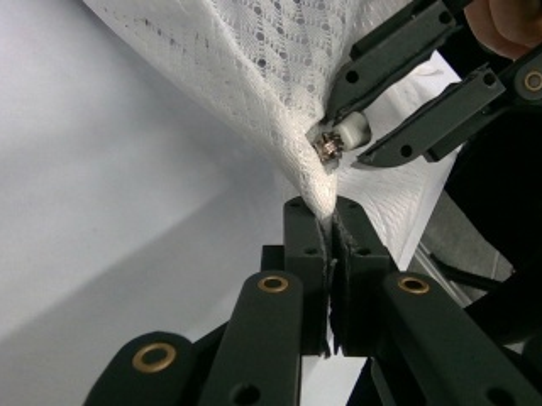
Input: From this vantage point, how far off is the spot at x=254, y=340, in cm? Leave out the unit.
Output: 5.3
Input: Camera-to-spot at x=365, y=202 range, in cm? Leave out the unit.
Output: 20.6
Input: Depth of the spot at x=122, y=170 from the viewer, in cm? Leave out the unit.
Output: 13.5
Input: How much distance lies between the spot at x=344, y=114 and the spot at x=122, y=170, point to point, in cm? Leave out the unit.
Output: 8.1
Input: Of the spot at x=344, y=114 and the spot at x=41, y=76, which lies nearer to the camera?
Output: spot at x=344, y=114
